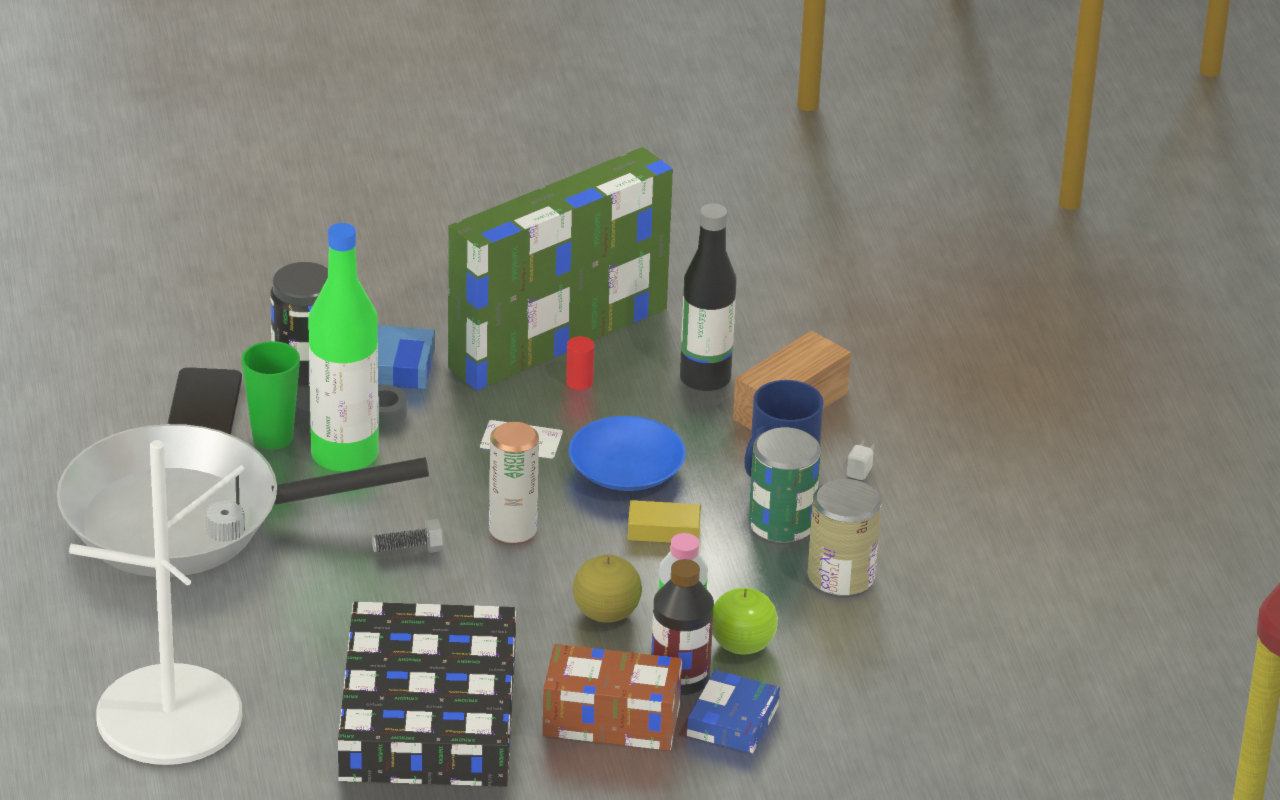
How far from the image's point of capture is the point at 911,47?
5454 millimetres

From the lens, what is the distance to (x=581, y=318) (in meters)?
4.873

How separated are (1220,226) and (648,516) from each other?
950 mm

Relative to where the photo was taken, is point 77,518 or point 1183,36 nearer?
point 77,518

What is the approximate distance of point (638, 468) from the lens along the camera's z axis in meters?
4.706

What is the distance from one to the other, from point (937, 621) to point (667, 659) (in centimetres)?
33.8

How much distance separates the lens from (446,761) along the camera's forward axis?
167.62 inches

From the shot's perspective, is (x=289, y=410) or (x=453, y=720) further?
(x=289, y=410)

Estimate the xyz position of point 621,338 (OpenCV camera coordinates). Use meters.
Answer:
(-0.022, -0.072, 4.913)

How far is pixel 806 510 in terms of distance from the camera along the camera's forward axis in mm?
4592

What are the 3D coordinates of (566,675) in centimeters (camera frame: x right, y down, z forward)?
(-7.6, 28.5, 431.9)

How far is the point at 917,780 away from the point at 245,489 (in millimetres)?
852

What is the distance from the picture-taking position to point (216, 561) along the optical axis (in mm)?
4532

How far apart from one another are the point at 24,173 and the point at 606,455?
35.64 inches

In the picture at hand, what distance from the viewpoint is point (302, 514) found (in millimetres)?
4627

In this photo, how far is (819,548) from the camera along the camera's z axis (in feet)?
14.807

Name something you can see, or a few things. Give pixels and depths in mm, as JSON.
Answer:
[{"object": "gear", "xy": [225, 521], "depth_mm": 4263}, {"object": "bottle", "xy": [685, 624], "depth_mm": 4344}]

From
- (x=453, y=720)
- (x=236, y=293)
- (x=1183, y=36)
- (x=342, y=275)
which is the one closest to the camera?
(x=453, y=720)
